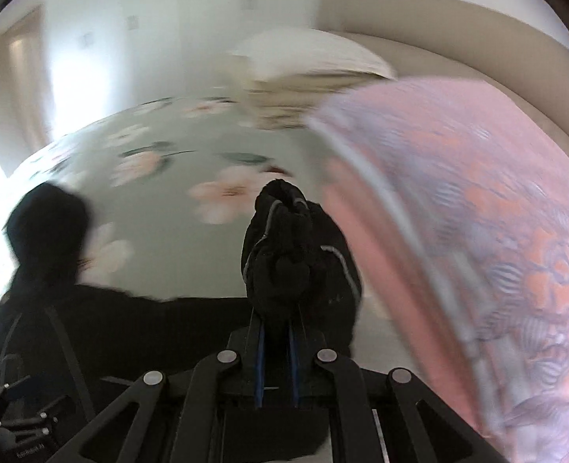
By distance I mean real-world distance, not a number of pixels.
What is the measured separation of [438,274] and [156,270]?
1.334ft

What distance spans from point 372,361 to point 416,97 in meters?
0.372

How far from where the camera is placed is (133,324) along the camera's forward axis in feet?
0.847

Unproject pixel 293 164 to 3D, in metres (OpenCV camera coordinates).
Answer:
(0.023, -0.169, 0.592)

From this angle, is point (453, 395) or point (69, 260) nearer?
point (453, 395)

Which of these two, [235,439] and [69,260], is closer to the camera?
[235,439]

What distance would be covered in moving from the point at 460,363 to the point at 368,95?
0.392 meters

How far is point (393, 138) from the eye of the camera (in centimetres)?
27.0

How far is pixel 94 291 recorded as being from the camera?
29.1 centimetres

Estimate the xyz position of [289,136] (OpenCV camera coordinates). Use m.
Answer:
(0.015, -0.291, 0.703)

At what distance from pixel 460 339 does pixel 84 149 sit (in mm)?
1186

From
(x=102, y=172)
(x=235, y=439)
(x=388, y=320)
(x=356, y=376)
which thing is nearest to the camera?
(x=356, y=376)

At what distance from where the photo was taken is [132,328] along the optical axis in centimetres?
25.4

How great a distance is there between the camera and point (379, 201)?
1.028 feet

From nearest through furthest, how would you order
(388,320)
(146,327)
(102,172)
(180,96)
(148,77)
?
(146,327) < (388,320) < (102,172) < (180,96) < (148,77)

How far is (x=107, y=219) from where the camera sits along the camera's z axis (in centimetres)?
43.0

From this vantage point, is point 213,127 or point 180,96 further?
point 180,96

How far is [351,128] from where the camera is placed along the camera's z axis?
1.098ft

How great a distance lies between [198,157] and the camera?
0.599 m

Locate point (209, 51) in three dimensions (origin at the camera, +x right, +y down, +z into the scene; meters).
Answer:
(-0.584, -1.468, 1.497)

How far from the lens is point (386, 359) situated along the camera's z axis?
285mm

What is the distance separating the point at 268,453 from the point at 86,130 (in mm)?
1390

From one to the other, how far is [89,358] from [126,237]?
250mm
